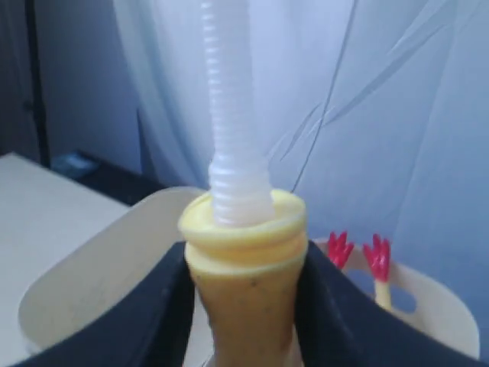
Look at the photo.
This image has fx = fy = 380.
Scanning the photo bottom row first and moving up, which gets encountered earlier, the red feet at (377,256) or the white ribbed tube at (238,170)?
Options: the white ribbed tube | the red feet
the red feet

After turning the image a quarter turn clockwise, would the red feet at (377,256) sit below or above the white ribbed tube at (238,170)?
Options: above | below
below

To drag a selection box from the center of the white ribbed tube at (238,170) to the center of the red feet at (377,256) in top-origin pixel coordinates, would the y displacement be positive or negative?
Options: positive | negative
positive

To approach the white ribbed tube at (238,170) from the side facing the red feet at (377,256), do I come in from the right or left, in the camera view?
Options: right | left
right

